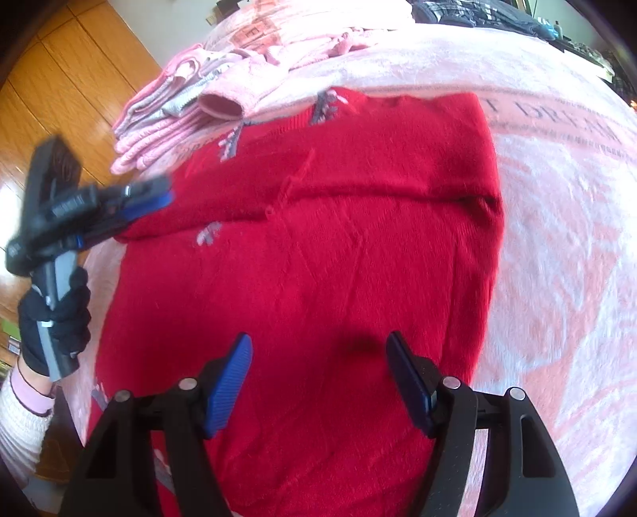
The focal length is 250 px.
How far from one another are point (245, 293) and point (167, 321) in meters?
0.094

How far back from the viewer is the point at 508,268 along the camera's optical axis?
4.47 inches

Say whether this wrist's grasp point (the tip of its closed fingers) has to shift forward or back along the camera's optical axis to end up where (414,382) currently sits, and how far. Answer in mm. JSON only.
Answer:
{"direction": "back", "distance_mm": 51}

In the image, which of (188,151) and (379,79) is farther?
(188,151)

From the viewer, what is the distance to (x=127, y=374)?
0.185m

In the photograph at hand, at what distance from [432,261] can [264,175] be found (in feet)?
0.533

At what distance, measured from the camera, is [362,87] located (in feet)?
0.914

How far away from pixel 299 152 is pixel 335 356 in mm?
181

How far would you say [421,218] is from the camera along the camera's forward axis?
14.8cm

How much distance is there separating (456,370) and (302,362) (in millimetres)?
84

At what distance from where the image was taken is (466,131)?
0.153 m

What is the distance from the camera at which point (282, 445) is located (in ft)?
0.371

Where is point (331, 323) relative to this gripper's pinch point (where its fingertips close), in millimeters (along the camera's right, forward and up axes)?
(6, 9, 7)

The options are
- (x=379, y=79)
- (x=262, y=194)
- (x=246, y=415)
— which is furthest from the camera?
(x=379, y=79)

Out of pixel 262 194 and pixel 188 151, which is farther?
pixel 188 151

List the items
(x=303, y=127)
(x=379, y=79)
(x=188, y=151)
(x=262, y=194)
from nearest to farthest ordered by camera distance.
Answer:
(x=262, y=194)
(x=303, y=127)
(x=379, y=79)
(x=188, y=151)

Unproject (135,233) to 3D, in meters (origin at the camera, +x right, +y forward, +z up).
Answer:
(-0.282, 0.297, 0.059)

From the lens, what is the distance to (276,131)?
0.850 ft

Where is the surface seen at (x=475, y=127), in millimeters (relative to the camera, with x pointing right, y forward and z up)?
(134, 150, 123)

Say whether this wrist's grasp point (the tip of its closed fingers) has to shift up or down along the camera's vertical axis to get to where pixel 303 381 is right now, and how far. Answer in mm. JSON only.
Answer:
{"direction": "down", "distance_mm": 25}

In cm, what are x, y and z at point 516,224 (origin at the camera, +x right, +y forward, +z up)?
(13.1, 12.1, 3.1)

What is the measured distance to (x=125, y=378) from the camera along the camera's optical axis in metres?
0.185

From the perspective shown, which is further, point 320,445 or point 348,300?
point 348,300

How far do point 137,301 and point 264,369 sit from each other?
0.199m

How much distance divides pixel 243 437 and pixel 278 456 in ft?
0.089

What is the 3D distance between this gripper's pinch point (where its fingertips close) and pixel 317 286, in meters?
0.036

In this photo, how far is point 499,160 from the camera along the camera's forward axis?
0.479ft
